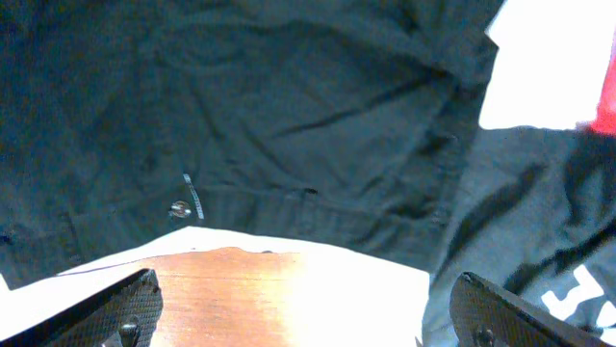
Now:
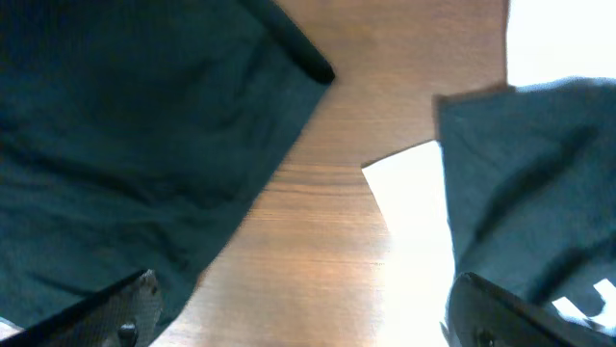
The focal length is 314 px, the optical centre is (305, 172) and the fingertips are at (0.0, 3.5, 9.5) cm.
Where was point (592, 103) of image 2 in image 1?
[539, 147]
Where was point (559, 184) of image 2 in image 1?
[517, 211]
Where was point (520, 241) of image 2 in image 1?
[485, 258]
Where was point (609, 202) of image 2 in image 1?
[554, 227]
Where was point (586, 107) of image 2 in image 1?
[535, 150]
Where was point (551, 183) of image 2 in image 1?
[511, 210]
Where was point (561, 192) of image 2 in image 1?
[519, 217]
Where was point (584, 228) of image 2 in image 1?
[535, 248]
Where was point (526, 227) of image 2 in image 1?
[491, 247]
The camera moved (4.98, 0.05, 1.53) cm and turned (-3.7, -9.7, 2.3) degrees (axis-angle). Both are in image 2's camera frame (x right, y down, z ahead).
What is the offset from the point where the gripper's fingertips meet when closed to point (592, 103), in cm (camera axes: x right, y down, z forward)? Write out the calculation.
Match in image 1: (539, 147)
Lens distortion: small
Without the rotation = (539, 147) rotated by (3.7, 9.7, -2.3) degrees = (636, 108)
Parallax in x = 636 − 592 = 44 px
Pixels from centre = 636 − 305 = 331 px
Depth = (focal length × move right − pixels from centre × move ahead) ÷ parallax = (314 × 4.98 − 331 × 1.53) ÷ 44 = (1563.72 − 506.43) ÷ 44 = 1057.29 ÷ 44 = 24.0 cm
Right of the camera ≈ 22.3 cm
Down from the camera ≈ -5.3 cm
Offset = (right, down, depth) − fingertips = (22.3, -5.3, 24.0) − (0.0, 3.5, 9.5) = (22.3, -8.8, 14.5) cm
Between the fingers? no
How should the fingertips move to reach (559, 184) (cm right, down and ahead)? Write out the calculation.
Match in image 1: (517, 211)
Lens distortion: small
Without the rotation = (517, 211) rotated by (3.7, 9.7, -2.3) degrees = (605, 184)
Parallax in x = 605 − 559 = 46 px
Pixels from centre = 605 − 305 = 300 px
Depth = (focal length × move right − pixels from centre × move ahead) ÷ parallax = (314 × 4.98 − 300 × 1.53) ÷ 46 = (1563.72 − 459) ÷ 46 = 1104.72 ÷ 46 = 24.0 cm
Right of the camera ≈ 19.8 cm
Down from the camera ≈ 0.9 cm
Offset = (right, down, depth) − fingertips = (19.8, 0.9, 24.0) − (0.0, 3.5, 9.5) = (19.8, -2.6, 14.5) cm
Between the fingers? no
